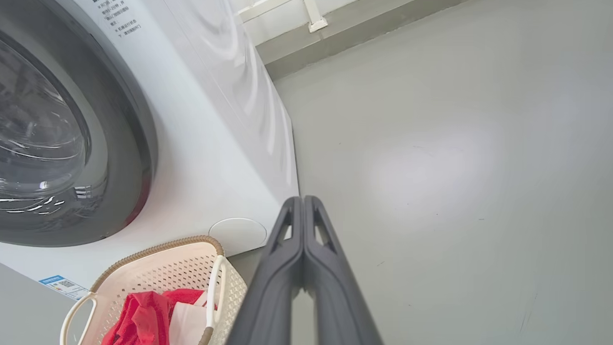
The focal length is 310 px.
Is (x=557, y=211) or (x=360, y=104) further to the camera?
(x=360, y=104)

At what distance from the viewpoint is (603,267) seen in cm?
41.8

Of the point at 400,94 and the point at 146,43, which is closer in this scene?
the point at 146,43

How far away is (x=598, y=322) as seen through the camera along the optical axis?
0.380 metres

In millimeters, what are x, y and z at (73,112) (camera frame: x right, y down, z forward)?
(-300, -78, 377)

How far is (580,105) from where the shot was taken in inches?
24.47

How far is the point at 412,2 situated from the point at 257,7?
1.866 ft

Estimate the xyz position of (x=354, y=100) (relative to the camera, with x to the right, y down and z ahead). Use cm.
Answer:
(14.1, -21.7, 93.8)

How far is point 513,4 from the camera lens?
0.988 meters

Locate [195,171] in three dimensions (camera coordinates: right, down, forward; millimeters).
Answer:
(-176, -2, 475)

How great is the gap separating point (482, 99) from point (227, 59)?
58.8cm

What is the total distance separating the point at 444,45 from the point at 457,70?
16.2cm

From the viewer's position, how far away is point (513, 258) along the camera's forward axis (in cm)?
46.9

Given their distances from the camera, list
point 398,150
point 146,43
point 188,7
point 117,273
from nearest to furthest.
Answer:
point 146,43, point 188,7, point 117,273, point 398,150

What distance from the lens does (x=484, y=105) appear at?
0.723m

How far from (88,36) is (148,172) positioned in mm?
178

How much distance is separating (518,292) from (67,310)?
0.989 meters

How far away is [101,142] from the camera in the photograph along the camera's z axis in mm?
397

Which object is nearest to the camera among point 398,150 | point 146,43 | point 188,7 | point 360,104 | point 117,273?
point 146,43

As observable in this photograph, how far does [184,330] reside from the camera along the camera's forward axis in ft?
1.594

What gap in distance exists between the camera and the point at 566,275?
1.409ft

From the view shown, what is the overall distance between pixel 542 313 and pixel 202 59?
0.578 m
